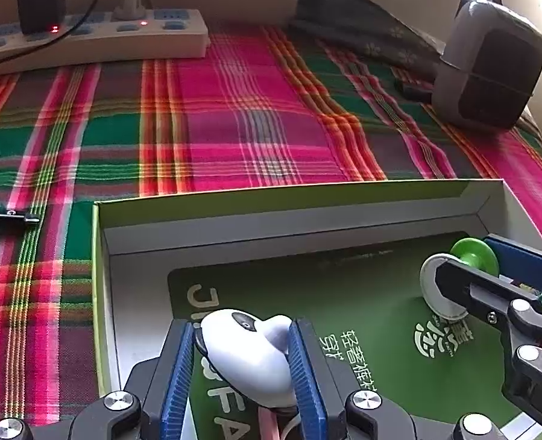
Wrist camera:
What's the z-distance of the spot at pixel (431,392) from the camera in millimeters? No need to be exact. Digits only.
148
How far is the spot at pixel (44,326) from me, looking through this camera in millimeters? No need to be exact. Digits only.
130
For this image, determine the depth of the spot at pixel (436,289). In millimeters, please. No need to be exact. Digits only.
171
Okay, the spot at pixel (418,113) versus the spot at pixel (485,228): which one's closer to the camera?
spot at pixel (485,228)
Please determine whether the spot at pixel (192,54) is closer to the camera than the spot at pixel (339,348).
no
